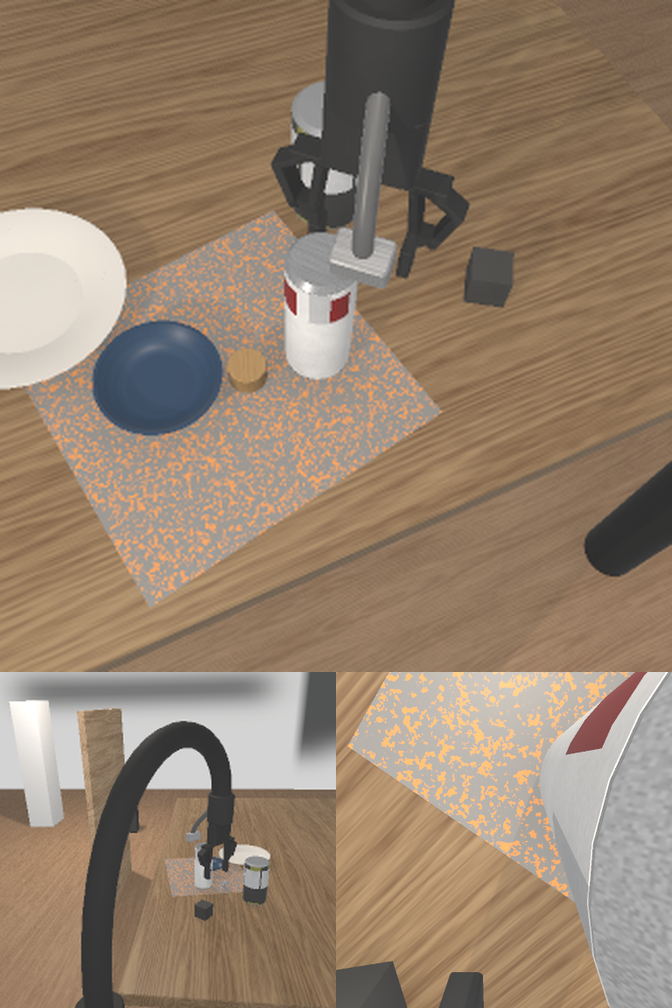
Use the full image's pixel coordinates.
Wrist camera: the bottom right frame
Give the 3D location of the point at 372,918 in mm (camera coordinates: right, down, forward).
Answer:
(-68, 40, 172)

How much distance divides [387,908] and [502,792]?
3.30 inches

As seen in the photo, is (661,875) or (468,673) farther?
(468,673)

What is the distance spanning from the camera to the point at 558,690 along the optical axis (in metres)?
0.14

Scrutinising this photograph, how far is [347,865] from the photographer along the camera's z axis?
0.17 meters

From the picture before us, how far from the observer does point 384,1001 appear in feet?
0.54

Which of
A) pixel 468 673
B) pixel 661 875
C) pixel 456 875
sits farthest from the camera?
pixel 456 875

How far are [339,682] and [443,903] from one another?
0.362ft

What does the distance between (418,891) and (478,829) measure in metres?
0.04

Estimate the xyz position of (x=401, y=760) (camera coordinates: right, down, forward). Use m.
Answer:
(-0.047, -0.036, 0.152)

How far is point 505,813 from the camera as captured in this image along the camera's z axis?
15.4 cm

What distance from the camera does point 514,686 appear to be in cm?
14.1

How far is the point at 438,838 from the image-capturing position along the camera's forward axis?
0.523ft

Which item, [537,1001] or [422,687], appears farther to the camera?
[537,1001]

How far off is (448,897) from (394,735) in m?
0.08

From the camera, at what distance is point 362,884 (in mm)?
168

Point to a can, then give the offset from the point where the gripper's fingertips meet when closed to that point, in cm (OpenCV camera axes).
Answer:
(658,836), offset (-1.7, -4.9, -8.0)

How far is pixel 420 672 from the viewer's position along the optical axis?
0.14 meters
